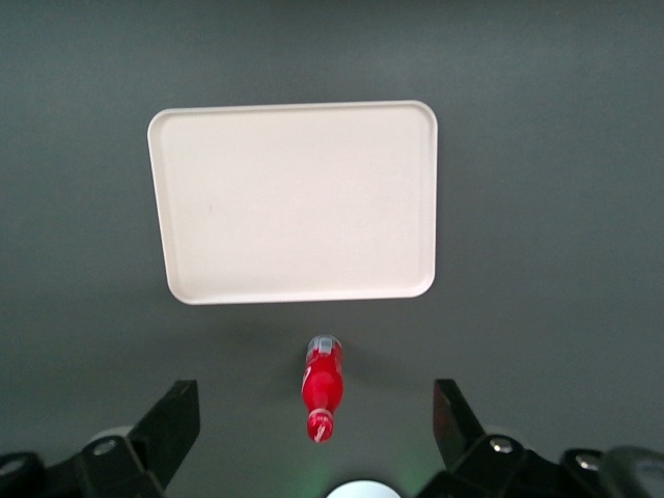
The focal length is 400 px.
Who's closer to the camera, point (556, 453) or point (575, 459)? Answer in a sentence. Answer: Comparing how far point (556, 453) and point (575, 459) are from the camera, the nearer is point (575, 459).
So how far away from us is point (421, 76) in this picture? Answer in a sentence. Answer: Point (421, 76) appears at a camera distance of 514 mm.
What's the range from the camera to point (156, 185)? Answer in a sentence. Answer: The range from the camera to point (156, 185) is 540 mm.
how far point (156, 185) from point (556, 453)
Answer in a sentence. Answer: The actual distance between point (156, 185) and point (556, 453) is close to 748 mm.
Report the depth value at point (487, 139). Answer in a sentence. Answer: Point (487, 139) lies at roughly 534 mm from the camera.
please estimate depth for point (582, 309)
Answer in a sentence. Answer: Relative to the camera, point (582, 309) sits at a depth of 594 mm.
What's the depth to point (24, 349)? Answer in a sentence. Answer: The depth of point (24, 349) is 595 mm.
